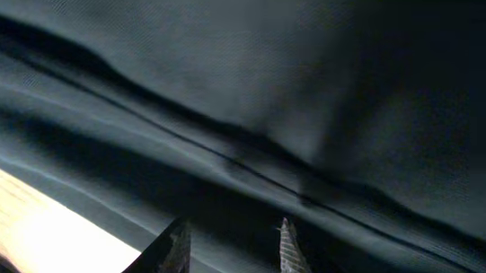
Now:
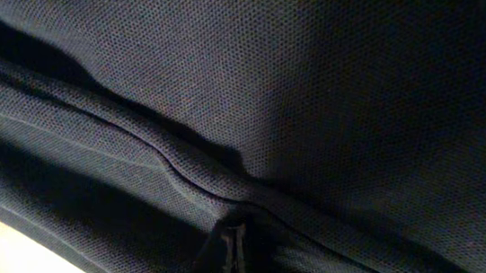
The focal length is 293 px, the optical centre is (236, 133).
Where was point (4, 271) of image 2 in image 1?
[34, 246]
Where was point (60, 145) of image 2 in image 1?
[84, 126]
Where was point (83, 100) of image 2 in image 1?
[103, 88]
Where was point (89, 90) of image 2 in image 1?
[107, 81]
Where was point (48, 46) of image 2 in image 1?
[77, 49]
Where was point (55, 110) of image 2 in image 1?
[81, 97]
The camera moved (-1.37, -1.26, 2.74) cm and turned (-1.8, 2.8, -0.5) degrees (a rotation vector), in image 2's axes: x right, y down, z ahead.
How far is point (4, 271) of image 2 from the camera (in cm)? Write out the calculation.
Same point in image 1: (34, 246)
Lens distortion: small
Corrected for the turn = (34, 246) rotated by (1.8, -2.8, 0.5) degrees = (14, 238)
Disparity in y = 238 - 271 = -33 px
Pixels from centre = 238 - 133 = 105 px
Depth = (focal length * move down - pixels from centre * move ahead) / disparity = (293 * (-1.26) - 105 * 2.74) / (-33) = (-369.18 - 287.7) / (-33) = -656.88 / (-33) = 19.9 cm
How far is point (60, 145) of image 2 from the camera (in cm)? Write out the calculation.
Same point in image 1: (84, 126)
Lens distortion: small
Corrected for the turn = (84, 126) rotated by (1.8, -2.8, 0.5) degrees = (65, 115)
Disparity in y = 115 - 145 = -30 px
Pixels from centre = 115 - 133 = -18 px
Depth = (focal length * move down - pixels from centre * move ahead) / disparity = (293 * (-1.26) - (-18) * 2.74) / (-30) = (-369.18 - (-49.32)) / (-30) = -319.86 / (-30) = 10.7 cm
